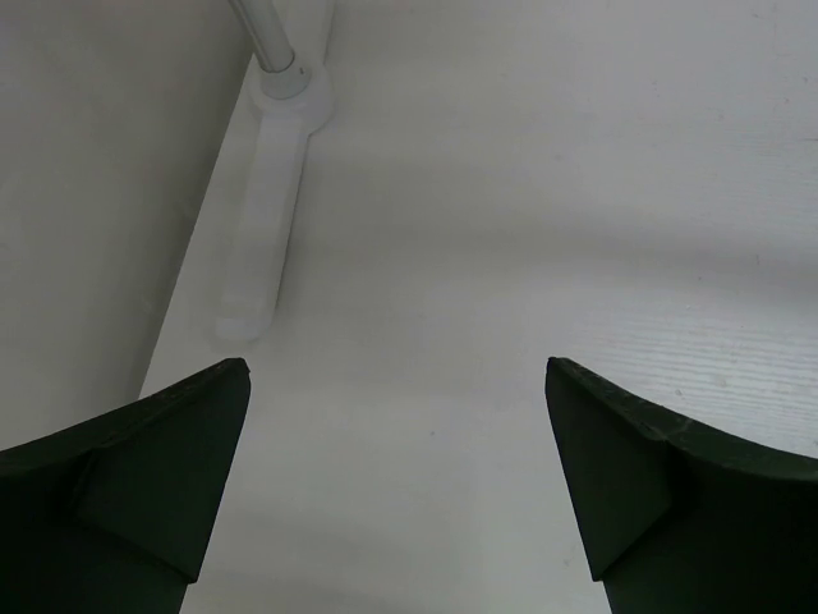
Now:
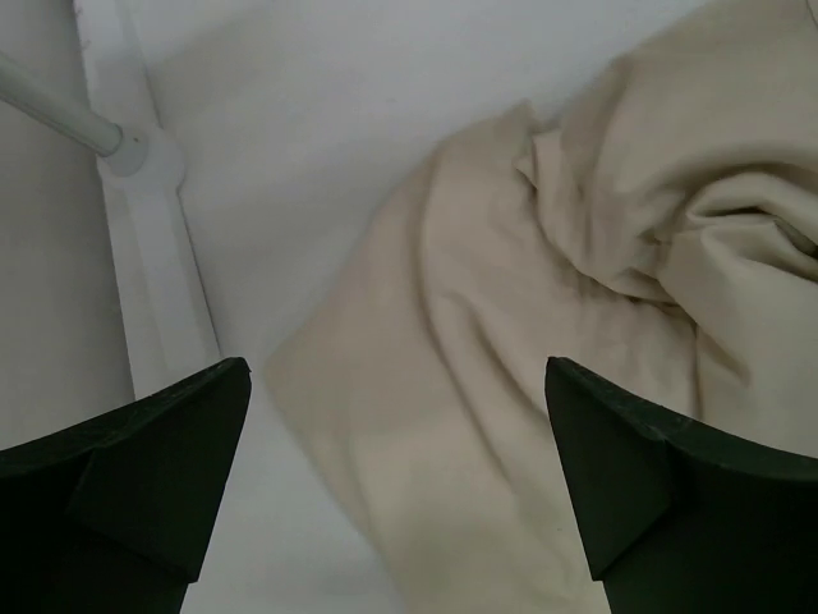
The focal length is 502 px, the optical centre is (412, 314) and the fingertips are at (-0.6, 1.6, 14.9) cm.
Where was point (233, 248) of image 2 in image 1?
[338, 212]
